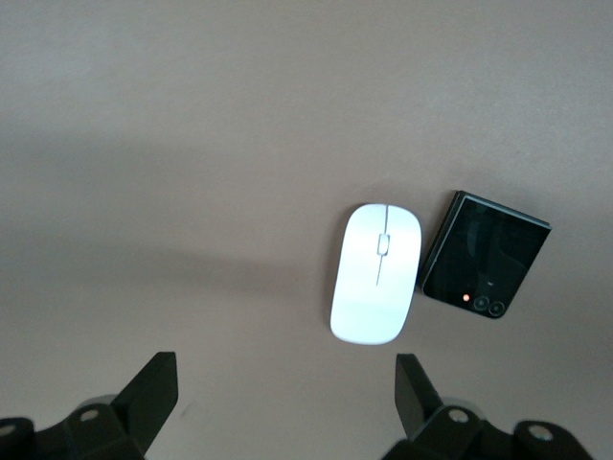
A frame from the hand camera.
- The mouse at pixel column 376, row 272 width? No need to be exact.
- Around 2 inches, I'd say.
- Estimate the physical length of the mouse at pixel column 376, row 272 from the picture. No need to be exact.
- around 4 inches
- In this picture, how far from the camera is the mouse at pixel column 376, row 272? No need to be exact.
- Roughly 10 inches.
